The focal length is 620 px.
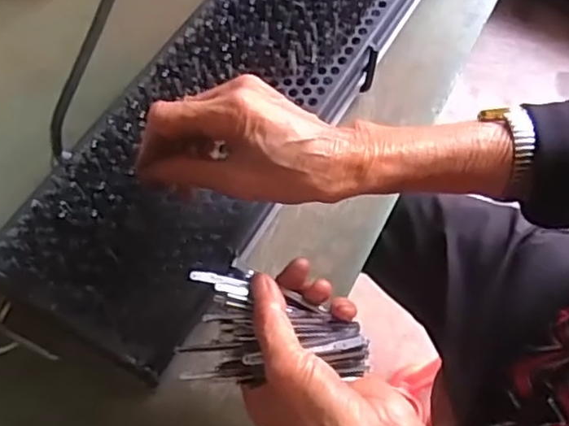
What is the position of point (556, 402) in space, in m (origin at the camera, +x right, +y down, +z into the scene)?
(0.170, 0.118, 0.388)

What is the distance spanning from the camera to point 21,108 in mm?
557

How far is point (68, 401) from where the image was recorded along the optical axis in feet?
1.459

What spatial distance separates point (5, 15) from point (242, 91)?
374 millimetres

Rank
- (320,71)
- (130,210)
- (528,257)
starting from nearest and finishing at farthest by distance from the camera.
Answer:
1. (130,210)
2. (320,71)
3. (528,257)

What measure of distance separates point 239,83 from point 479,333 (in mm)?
320

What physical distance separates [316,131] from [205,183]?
7.4 cm

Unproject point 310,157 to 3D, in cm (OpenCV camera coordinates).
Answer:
(1.5, -3.2, 35.6)

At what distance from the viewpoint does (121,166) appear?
43.7cm

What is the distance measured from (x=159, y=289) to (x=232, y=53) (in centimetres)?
18.7

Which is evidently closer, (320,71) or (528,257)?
(320,71)

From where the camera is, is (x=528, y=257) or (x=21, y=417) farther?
(x=528, y=257)

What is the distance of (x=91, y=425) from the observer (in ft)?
1.437

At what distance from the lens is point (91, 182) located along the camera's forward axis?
43.2 cm

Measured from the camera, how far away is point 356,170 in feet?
1.215

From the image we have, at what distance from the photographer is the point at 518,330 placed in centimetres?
51.7

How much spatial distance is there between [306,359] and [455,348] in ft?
0.806

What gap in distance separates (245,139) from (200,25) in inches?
7.43

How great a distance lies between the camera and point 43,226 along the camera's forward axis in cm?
41.8

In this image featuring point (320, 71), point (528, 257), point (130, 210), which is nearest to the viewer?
point (130, 210)

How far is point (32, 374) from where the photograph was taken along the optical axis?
452 mm

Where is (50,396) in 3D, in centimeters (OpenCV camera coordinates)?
(-16.4, 12.8, 44.6)
